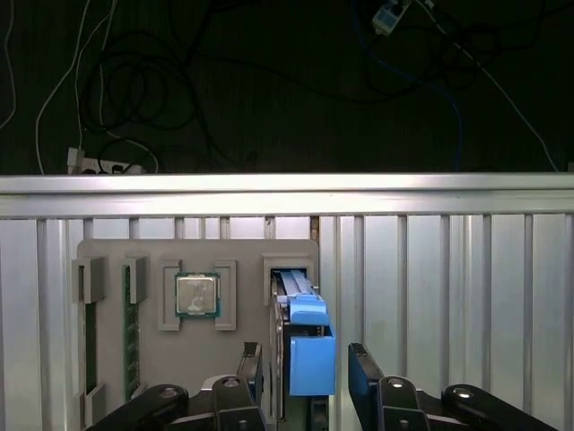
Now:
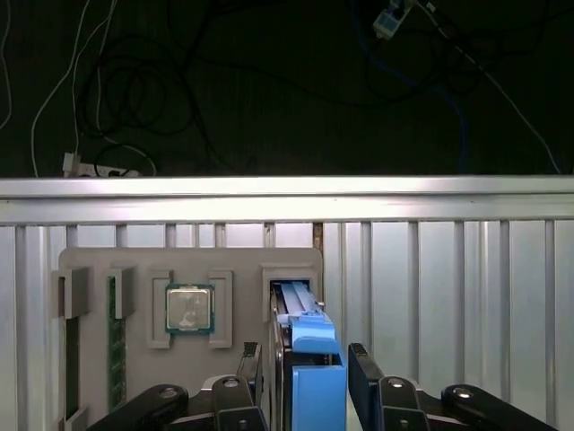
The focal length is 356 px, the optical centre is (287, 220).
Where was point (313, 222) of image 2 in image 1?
[310, 215]
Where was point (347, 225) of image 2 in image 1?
[342, 219]
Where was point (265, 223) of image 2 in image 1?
[265, 216]
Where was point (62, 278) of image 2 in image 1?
[81, 267]
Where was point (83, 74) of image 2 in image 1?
[86, 70]
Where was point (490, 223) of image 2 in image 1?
[473, 216]
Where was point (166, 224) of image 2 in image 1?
[175, 217]
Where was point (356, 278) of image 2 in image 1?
[350, 268]
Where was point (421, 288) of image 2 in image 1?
[410, 277]
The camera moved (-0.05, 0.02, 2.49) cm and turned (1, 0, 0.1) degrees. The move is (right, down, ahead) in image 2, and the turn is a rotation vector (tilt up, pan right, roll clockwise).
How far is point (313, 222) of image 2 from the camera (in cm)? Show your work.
Same point in image 1: (310, 215)
Lens distortion: small
With the camera's turn undone = (310, 215) rotated by (-1, 0, -0.1) degrees = (310, 221)
Disparity in x = 310 - 313 = -3 px, too small to triangulate
Depth by eye ~ 29.1 cm
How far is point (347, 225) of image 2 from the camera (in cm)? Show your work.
Same point in image 1: (342, 219)
Lens distortion: small
With the camera's turn undone = (342, 219) rotated by (-1, 0, -0.1) degrees = (342, 225)
Disparity in x = 342 - 347 = -5 px, too small to triangulate
Depth by eye ~ 29.2 cm
